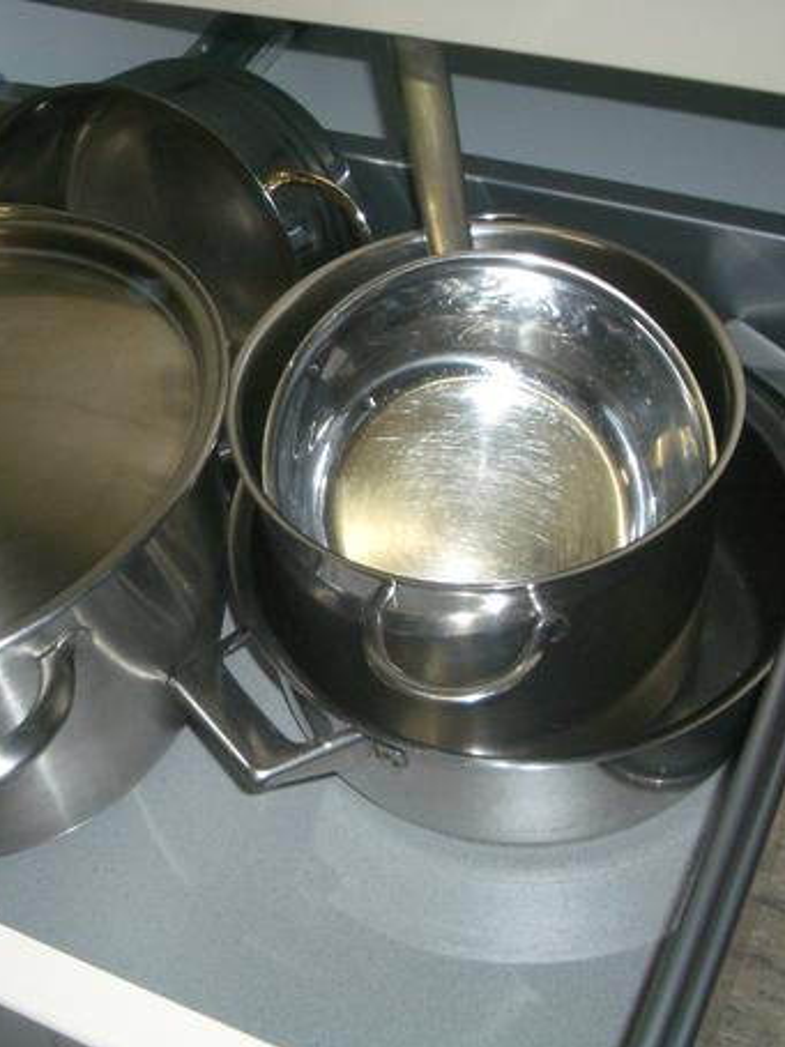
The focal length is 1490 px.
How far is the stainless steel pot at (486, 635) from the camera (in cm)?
75.5
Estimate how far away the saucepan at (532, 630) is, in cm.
75.5
